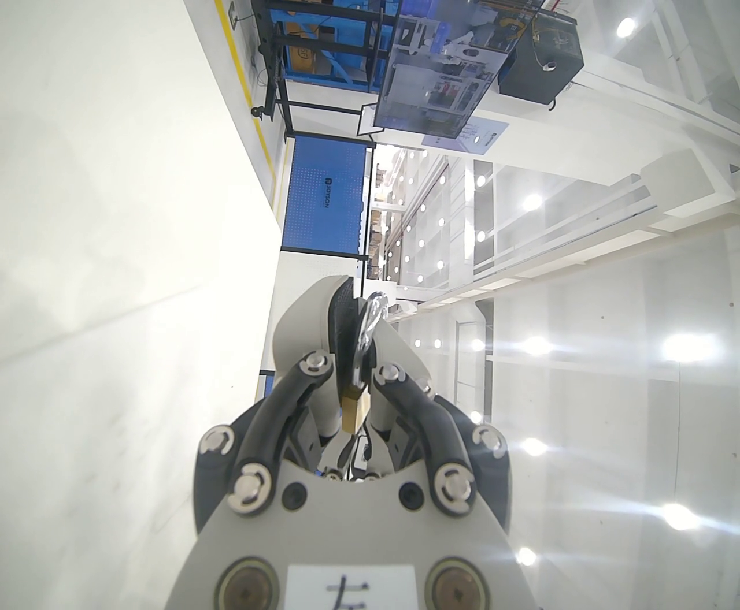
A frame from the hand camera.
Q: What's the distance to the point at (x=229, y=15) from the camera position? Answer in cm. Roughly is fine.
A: ~148 cm
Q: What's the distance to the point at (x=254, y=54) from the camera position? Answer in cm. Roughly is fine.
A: ~194 cm
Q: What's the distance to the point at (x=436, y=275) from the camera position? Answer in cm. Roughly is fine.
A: ~773 cm
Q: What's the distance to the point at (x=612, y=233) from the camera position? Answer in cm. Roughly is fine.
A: ~409 cm
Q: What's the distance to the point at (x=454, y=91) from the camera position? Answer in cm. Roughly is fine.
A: ~213 cm
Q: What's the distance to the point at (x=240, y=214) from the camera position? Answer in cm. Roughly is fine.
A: ~38 cm
